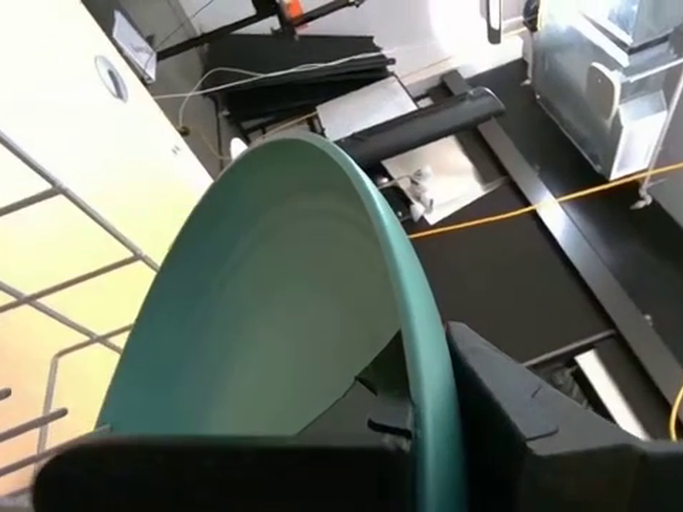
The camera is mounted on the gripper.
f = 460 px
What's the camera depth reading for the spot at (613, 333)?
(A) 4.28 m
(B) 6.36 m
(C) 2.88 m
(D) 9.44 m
C
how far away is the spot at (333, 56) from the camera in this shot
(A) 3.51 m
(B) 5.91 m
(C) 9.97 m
A
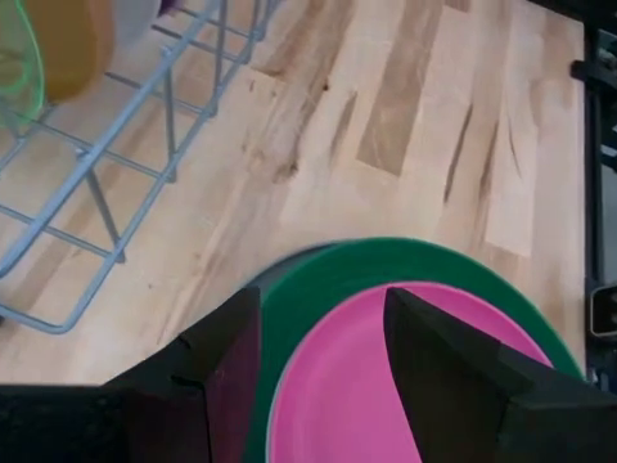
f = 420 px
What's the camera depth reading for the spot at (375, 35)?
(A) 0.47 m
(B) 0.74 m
A
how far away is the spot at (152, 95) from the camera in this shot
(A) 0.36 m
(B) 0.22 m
A
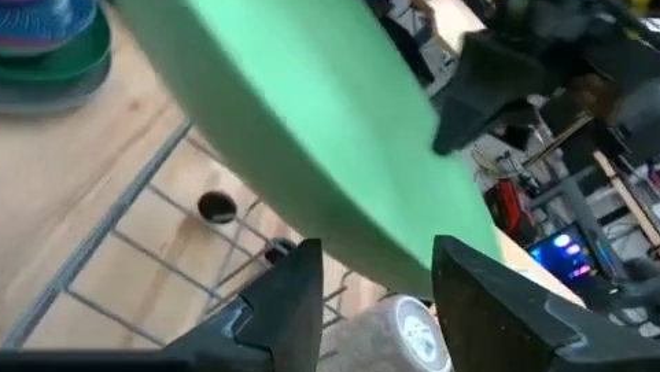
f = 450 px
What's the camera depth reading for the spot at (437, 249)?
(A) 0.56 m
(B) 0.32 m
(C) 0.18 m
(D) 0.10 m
D
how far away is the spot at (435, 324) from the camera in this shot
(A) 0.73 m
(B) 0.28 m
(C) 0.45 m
C
